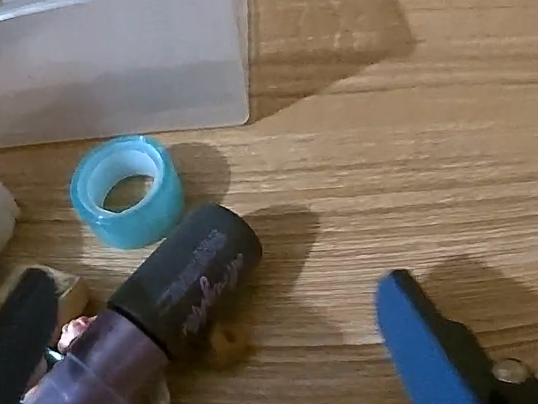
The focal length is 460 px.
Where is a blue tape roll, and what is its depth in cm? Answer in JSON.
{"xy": [149, 221], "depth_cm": 15.6}
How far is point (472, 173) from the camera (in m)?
0.15
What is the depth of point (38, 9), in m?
0.14
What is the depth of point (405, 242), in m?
0.14
